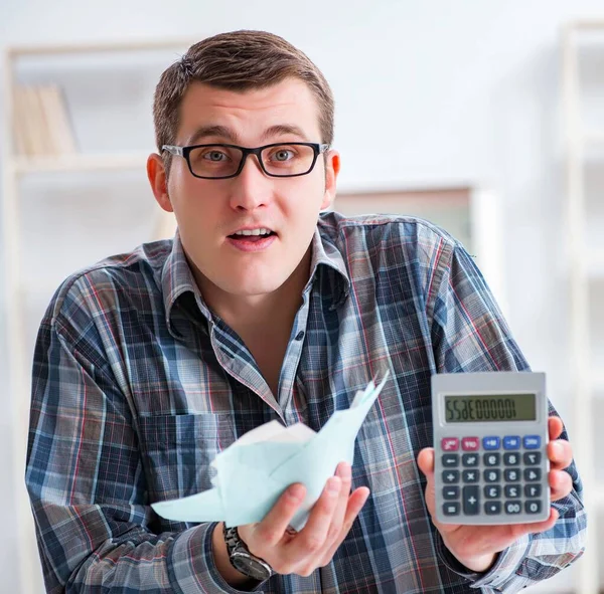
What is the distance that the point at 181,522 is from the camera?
1.17 metres

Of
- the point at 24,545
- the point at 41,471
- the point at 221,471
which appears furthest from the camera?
the point at 24,545

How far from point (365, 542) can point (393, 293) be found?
1.18 feet

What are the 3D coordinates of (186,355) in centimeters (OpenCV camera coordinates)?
(-17, 8, 122)

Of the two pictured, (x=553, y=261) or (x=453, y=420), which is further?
(x=553, y=261)

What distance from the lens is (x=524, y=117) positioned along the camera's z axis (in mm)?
3062

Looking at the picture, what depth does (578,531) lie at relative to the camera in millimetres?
1118

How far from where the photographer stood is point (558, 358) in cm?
307

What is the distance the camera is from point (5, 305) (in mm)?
3082

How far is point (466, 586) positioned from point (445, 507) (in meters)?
0.30

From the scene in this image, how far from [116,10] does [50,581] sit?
2.44 meters

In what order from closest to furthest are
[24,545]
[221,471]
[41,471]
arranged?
[221,471] → [41,471] → [24,545]

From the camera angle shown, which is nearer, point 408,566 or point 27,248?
point 408,566

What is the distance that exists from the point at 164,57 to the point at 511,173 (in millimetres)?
1332

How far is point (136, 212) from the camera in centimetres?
311

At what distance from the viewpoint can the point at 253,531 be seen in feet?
2.92

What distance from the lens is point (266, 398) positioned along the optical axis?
1.17 m

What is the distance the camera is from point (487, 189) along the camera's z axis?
308 cm

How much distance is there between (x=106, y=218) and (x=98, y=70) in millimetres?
539

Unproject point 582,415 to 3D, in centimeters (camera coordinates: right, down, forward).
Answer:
(95, 40, 287)

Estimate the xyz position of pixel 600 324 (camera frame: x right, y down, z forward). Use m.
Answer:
(1.07, 0.10, 3.04)

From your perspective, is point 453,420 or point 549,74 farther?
point 549,74

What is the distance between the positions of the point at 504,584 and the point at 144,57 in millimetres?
2489
